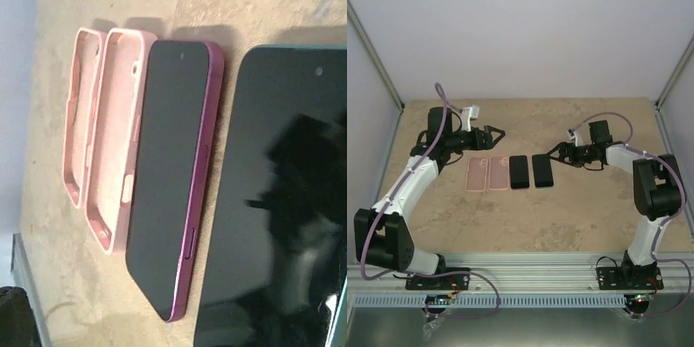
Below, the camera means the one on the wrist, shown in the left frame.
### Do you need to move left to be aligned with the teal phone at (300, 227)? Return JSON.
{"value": false}

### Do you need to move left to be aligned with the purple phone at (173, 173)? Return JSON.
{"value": true}

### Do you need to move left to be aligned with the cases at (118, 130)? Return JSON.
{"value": true}

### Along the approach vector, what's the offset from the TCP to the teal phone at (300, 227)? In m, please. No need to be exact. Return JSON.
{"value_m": 0.03}

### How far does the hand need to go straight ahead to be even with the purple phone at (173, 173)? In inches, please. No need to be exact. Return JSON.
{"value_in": 4}

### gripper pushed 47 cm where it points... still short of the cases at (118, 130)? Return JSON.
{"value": false}

